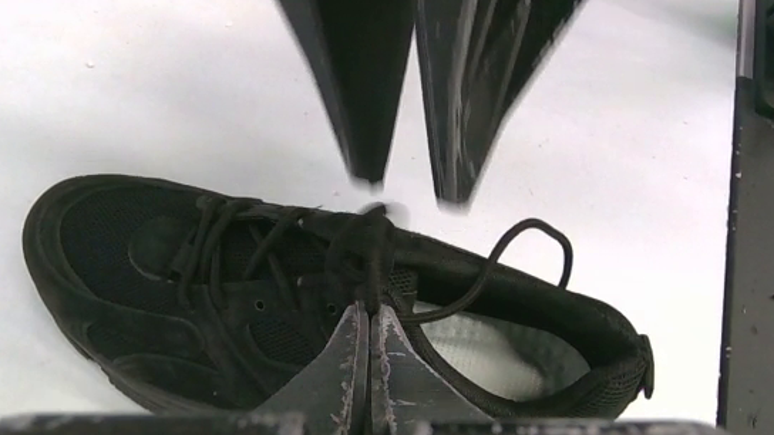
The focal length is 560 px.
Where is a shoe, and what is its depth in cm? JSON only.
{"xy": [202, 296], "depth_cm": 22.0}
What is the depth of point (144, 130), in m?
0.335
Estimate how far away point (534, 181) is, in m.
0.360
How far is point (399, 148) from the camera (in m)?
0.355
